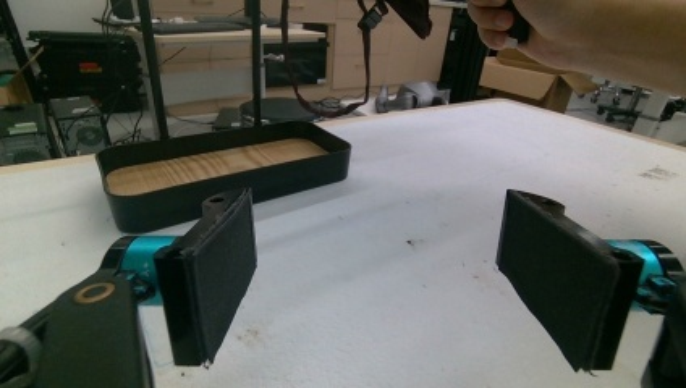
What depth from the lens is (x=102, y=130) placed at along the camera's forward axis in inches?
54.88

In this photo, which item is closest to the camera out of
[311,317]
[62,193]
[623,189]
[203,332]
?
[203,332]

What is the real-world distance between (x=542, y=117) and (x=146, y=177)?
2.178 feet

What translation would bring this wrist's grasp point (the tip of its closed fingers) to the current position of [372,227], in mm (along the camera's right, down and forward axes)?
(14, 19, 165)

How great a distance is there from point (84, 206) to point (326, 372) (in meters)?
0.235

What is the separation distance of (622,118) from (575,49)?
132.58 inches

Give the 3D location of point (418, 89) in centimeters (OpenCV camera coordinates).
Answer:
(61.7, -86.3, 289.3)

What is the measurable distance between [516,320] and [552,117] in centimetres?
59.1

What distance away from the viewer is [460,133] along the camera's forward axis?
519 mm

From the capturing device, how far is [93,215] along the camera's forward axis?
262 millimetres

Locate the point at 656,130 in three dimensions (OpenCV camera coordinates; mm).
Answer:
(2026, -416, 2258)

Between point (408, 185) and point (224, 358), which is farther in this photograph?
point (408, 185)

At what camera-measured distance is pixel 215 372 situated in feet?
0.526

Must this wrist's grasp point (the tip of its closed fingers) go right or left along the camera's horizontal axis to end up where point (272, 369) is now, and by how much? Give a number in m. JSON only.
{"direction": "left", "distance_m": 0.043}

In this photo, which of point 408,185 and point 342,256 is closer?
point 342,256

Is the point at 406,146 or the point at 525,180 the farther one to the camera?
the point at 406,146

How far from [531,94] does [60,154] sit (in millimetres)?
2269

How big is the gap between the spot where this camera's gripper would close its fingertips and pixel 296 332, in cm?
10.1

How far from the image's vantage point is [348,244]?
255 millimetres

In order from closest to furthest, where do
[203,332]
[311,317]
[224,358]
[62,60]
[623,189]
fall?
[203,332], [224,358], [311,317], [623,189], [62,60]

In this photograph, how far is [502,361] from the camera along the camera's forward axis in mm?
178

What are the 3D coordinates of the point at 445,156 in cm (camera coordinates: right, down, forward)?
(12.6, -4.7, 43.3)

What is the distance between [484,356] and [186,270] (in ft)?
0.546

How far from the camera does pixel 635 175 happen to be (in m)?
0.424

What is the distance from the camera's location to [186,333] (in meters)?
0.071

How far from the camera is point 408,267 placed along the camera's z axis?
0.238m

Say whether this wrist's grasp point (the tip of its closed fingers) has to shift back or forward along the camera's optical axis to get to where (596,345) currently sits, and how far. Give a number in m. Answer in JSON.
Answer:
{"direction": "back", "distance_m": 0.045}
